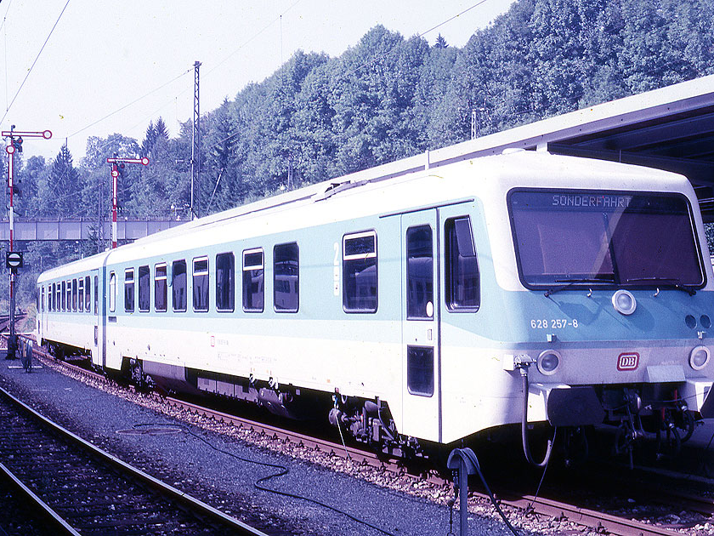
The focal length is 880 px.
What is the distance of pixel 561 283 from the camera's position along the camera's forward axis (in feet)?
26.2

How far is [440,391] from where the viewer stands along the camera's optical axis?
333 inches

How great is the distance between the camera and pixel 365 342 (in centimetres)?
981

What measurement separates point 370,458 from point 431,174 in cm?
362

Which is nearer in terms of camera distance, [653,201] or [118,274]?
[653,201]

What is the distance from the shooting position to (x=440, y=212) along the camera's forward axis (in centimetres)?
861

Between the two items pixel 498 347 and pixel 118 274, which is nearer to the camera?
pixel 498 347

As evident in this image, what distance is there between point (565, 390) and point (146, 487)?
4.84 metres

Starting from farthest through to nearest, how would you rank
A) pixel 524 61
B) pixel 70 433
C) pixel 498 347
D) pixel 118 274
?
pixel 524 61 > pixel 118 274 > pixel 70 433 > pixel 498 347

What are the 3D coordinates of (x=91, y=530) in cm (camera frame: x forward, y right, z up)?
(808, -244, -241)

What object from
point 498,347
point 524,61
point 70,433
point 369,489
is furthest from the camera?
point 524,61

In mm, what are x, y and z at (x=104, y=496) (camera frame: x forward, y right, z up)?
(9447, -2702, -2448)

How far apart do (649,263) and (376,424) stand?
11.3 feet

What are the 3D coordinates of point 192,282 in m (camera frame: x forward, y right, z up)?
(15.19, -2.84, -0.26)

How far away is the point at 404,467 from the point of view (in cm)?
1006

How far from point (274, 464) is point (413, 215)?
376cm

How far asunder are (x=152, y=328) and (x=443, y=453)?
974cm

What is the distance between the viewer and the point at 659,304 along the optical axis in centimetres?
829

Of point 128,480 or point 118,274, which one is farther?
point 118,274

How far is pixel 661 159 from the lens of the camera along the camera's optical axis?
14.1 m

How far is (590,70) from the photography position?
210ft

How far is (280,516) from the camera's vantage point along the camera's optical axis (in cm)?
835

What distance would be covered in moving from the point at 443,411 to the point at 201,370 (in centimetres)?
786
